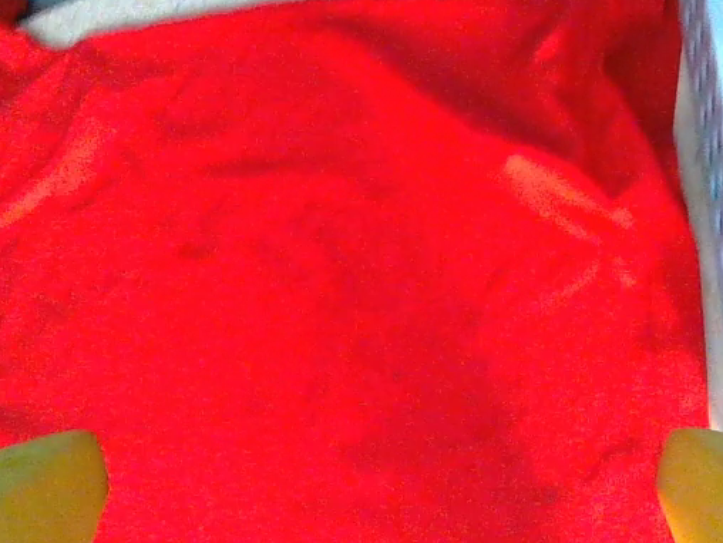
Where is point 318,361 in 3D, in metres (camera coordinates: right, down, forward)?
(-0.023, 0.047, 0.298)

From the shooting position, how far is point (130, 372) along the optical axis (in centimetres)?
34.1

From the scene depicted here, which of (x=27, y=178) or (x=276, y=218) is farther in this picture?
(x=27, y=178)

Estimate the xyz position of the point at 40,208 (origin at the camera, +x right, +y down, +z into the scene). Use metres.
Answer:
(-0.217, -0.042, 0.376)

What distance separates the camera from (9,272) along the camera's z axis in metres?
0.388

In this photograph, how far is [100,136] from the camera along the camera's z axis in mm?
357

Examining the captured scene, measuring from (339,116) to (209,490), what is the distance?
22.1cm

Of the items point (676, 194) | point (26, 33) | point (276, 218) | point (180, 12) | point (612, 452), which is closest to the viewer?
point (676, 194)

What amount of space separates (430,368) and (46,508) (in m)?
0.210

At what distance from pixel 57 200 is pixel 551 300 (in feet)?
1.045

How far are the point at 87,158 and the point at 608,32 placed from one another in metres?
0.314

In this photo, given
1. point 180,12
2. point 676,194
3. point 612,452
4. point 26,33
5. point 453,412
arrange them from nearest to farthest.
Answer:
point 676,194, point 612,452, point 453,412, point 180,12, point 26,33

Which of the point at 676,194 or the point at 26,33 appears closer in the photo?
the point at 676,194

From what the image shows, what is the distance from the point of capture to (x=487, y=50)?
27.5 cm

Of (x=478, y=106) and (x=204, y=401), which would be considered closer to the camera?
(x=478, y=106)

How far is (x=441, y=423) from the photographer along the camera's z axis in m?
0.271

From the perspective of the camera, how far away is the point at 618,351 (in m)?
0.246

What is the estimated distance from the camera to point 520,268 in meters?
0.261

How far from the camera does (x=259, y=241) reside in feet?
1.040

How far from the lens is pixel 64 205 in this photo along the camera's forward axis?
37.1 cm

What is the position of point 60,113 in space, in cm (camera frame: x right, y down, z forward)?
(-20.0, -10.5, 36.8)

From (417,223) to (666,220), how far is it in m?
0.113

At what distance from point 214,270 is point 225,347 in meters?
0.045
